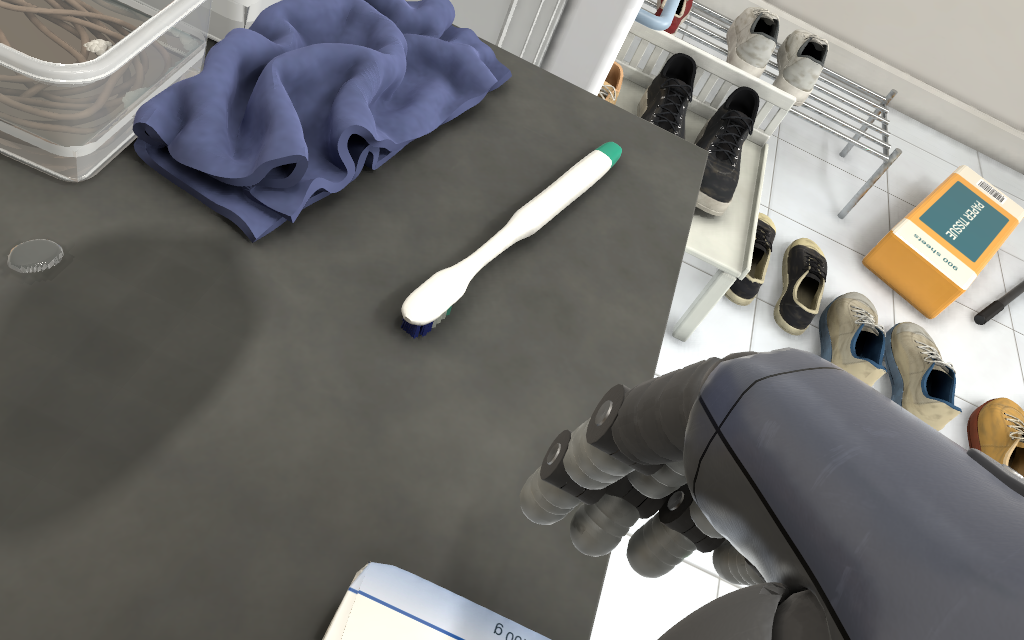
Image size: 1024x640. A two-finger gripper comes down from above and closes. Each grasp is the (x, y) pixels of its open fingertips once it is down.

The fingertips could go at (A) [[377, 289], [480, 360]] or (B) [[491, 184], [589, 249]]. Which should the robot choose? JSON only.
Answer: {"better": "B", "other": "off_balance"}

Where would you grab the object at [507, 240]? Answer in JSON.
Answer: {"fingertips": [[496, 207], [555, 250]]}

